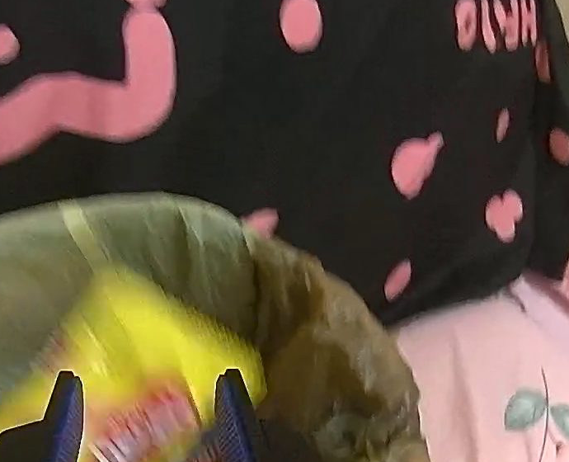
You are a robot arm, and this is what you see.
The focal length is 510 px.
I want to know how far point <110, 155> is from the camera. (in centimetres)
29.1 cm
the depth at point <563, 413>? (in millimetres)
484 mm
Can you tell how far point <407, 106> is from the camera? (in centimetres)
48.5 cm
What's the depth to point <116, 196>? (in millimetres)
301 mm
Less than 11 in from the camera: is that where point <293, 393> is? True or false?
true
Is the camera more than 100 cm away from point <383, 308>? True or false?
false
